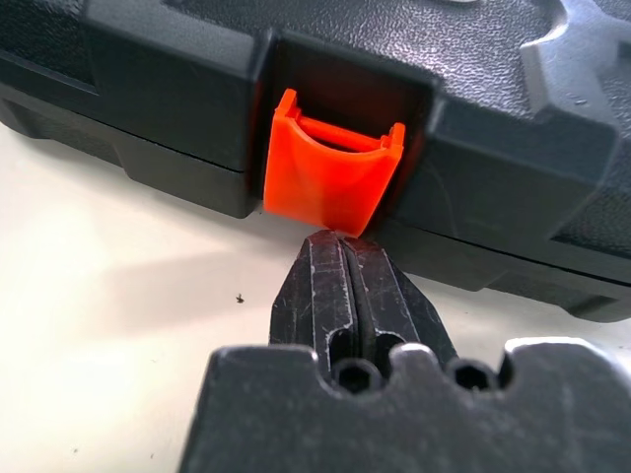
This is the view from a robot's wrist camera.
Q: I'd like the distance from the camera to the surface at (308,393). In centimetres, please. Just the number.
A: 4.9
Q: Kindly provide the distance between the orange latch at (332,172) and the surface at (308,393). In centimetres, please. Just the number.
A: 4.4
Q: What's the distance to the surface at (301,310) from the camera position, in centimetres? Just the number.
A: 6.6
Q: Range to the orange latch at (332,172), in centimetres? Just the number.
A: 7.8
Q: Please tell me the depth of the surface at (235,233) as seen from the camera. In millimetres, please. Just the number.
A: 121
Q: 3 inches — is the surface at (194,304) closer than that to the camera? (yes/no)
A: No.
